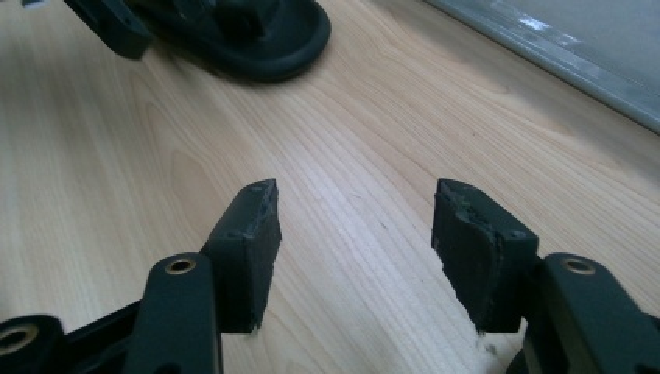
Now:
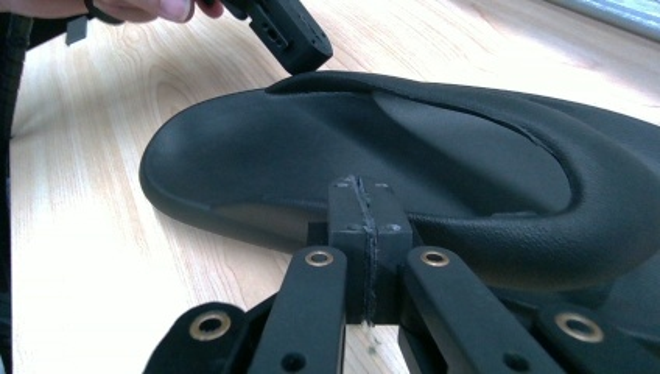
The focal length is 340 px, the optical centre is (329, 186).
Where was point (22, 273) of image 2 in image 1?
out of view
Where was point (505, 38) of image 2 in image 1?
[408, 35]
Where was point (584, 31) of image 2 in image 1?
[463, 36]
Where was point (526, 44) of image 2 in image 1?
[422, 41]
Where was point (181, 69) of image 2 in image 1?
hidden
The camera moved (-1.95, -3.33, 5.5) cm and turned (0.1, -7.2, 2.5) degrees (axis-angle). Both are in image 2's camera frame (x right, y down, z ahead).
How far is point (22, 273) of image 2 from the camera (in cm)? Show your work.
In image 1: out of view, so can't triangulate
Estimated depth ~ 19.7 cm
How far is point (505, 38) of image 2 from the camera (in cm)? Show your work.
In image 1: (408, 35)
Lens distortion: small
Without the rotation = (408, 35) rotated by (-0.1, 7.2, -2.5) degrees = (448, 26)
Shift in x = 448 - 505 = -57 px
Pixels from centre = 448 - 329 = 119 px
Depth = (focal length * move right - pixels from centre * move ahead) / shift = (340 * (-1.95) - 119 * 5.5) / (-57) = (-663 - 654.5) / (-57) = -1317.5 / (-57) = 23.1 cm
